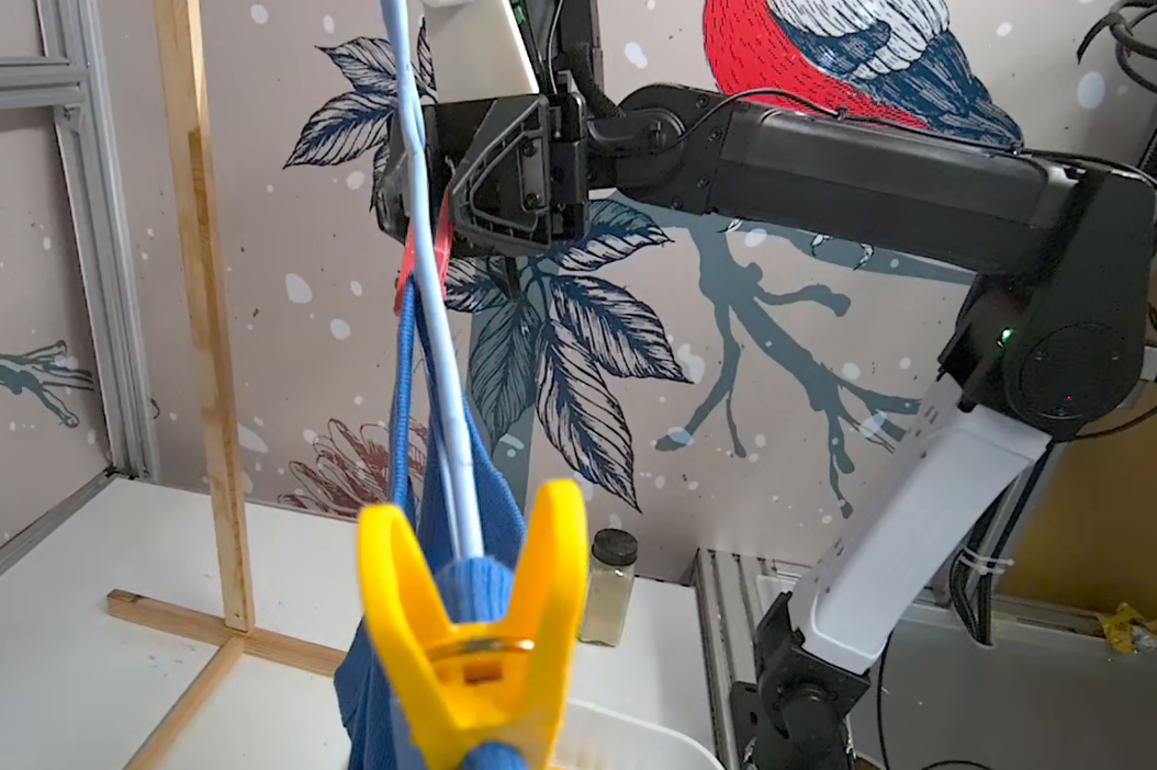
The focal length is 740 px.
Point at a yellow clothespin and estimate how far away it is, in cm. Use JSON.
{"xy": [473, 677], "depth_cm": 9.1}
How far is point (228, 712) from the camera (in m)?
0.62
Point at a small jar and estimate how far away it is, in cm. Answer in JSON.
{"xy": [613, 553], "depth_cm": 69.9}
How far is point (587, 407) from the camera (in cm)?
84.3
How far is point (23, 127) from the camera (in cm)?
73.6
